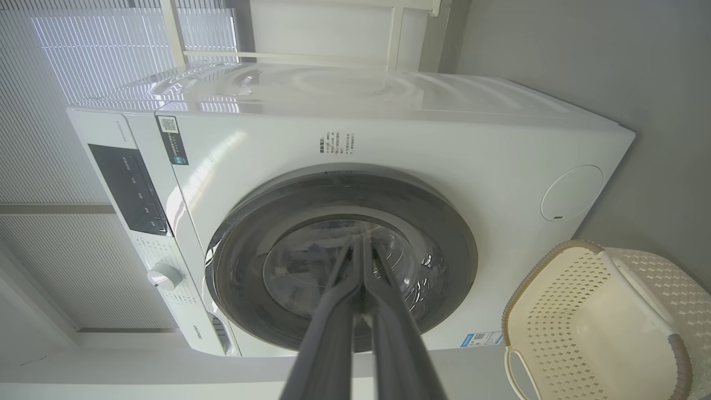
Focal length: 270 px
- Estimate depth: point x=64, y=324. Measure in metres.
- 1.723 m
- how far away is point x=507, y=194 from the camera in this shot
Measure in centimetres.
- 41.7 cm
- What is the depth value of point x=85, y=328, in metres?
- 1.809 m
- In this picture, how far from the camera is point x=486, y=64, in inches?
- 31.6 in
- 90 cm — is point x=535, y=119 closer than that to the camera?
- Yes
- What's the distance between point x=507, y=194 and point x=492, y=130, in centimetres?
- 11.6 cm
